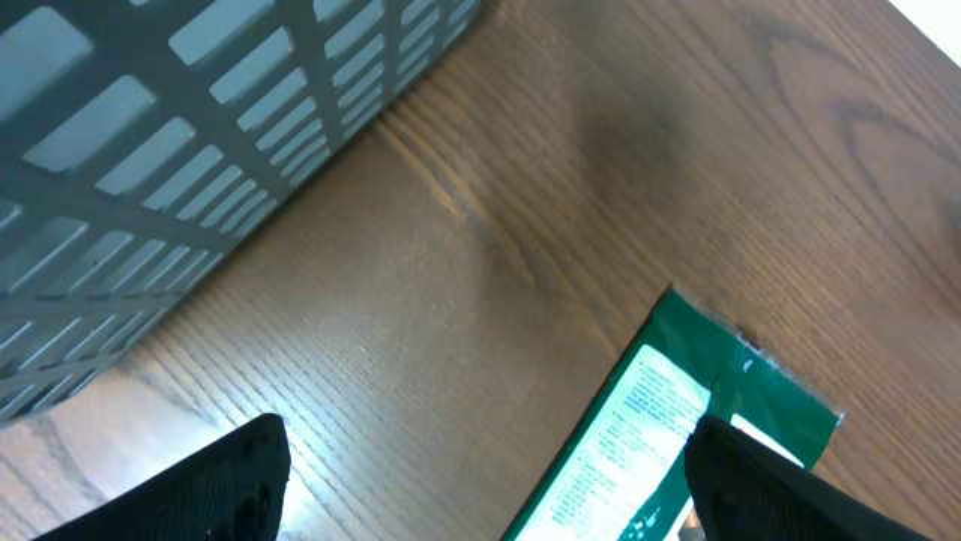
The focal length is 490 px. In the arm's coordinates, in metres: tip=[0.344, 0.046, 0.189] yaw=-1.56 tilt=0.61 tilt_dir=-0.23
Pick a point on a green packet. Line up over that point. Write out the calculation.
Green packet: at (692, 370)
Going straight down, the gripper lands at: (428, 372)
Offset right in the image ≈ 0.162 m
Offset up in the image ≈ 0.002 m
Image right, in the arm's axes = (cos(yaw), sin(yaw)) = (cos(-1.56), sin(-1.56)) = (0.011, -1.000)
Image up, in the arm's axes = (-sin(yaw), cos(yaw)) = (1.000, 0.011)
Move = offset right · image right + offset up · image up = 0.162 · (0.011, -1.000) + 0.002 · (1.000, 0.011) = (0.004, -0.162) m
New position = tip + move = (0.344, 0.046) + (0.004, -0.162) = (0.348, -0.116) m
Length of the move = √(0.004² + (-0.162)²) = 0.162 m
Lined up already (within 0.02 m)? 0.162 ≥ 0.02, so no
